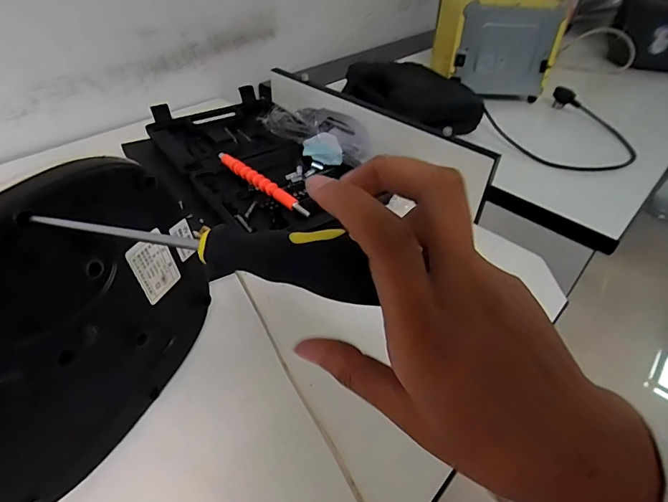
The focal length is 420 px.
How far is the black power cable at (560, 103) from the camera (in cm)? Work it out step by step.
Edge pixels: (484, 103), (636, 157)
Real size ≈ 28.8 cm
Apparent size = √((636 − 484)² + (157 − 103)²) = 161 px
Depth = focal length × real size / apparent size = 420 × 28.8 / 161 = 75.1 cm
